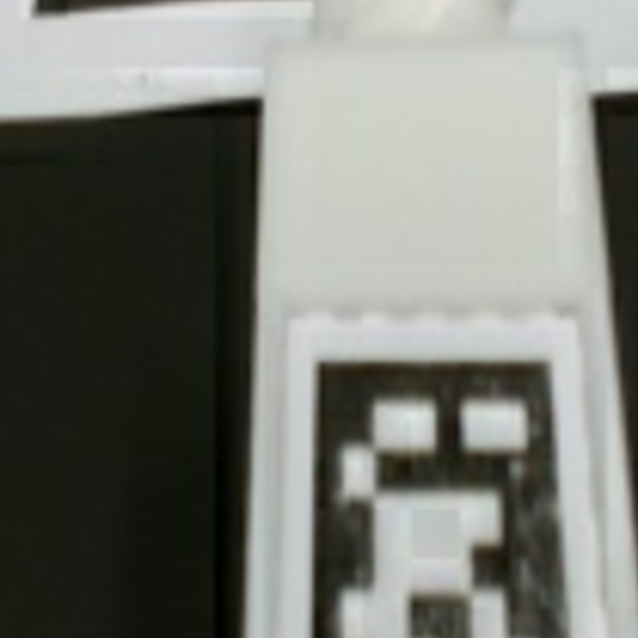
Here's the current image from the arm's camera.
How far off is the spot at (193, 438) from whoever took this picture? 11.5 cm
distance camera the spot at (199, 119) 13.3 cm
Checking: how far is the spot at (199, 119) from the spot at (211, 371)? 2.4 cm
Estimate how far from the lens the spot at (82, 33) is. 14.0 cm
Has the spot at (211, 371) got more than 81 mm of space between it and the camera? Yes
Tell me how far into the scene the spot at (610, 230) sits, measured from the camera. 12.1 cm
